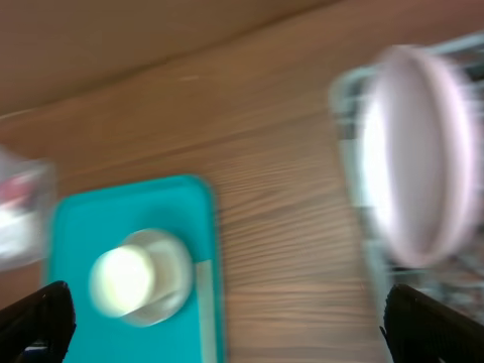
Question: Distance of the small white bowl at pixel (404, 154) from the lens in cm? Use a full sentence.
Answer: The z-distance from the camera to the small white bowl at pixel (404, 154) is 27.1 cm.

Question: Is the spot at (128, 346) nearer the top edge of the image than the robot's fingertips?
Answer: No.

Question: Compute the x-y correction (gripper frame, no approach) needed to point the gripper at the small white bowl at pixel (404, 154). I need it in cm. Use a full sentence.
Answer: In the tool frame, pointing the fingers straight at the small white bowl at pixel (404, 154) calls for a shift of 14.6 cm right and 2.2 cm down.

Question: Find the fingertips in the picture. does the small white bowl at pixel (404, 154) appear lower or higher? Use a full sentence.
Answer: In the picture, the small white bowl at pixel (404, 154) appears higher than the fingertips.

